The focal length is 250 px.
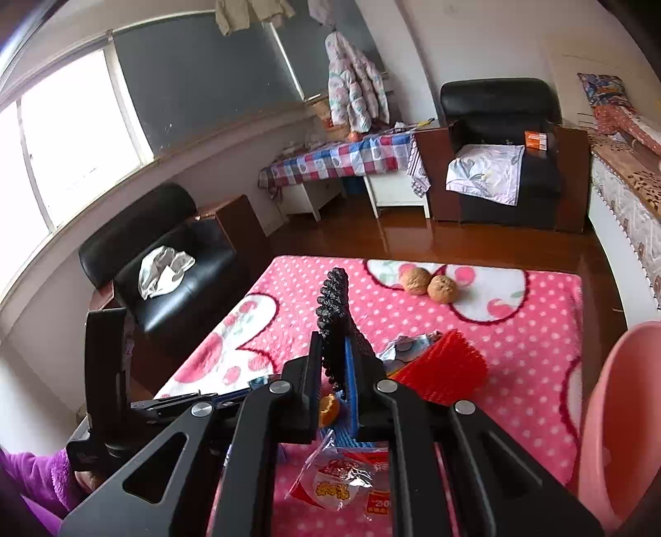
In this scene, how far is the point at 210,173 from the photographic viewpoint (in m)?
1.57

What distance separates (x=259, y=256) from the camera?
1175mm

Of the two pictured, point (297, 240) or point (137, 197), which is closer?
point (137, 197)

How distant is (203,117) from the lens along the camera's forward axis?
142.1 cm

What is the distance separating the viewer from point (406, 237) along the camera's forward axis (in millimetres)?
1373

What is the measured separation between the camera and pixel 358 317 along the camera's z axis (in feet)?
1.08

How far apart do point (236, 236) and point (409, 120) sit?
149.3cm

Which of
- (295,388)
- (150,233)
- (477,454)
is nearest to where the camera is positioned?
(477,454)

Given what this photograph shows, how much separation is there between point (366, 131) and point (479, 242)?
0.98 metres

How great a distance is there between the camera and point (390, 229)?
4.953 ft

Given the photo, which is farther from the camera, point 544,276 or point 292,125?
point 292,125

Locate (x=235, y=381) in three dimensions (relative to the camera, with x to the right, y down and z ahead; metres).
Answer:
(-0.129, 0.146, 0.301)

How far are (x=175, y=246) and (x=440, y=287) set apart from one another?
137.0 cm

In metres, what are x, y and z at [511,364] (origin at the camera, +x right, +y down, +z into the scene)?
(0.179, 0.091, 0.195)

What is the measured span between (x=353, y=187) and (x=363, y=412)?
86.96 inches

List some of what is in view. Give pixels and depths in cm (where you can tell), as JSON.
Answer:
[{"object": "pink bin", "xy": [620, 421]}, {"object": "snack packet", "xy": [347, 479], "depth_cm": 14.4}]

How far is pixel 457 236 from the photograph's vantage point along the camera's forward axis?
1.21 metres

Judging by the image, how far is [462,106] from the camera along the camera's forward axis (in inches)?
47.90
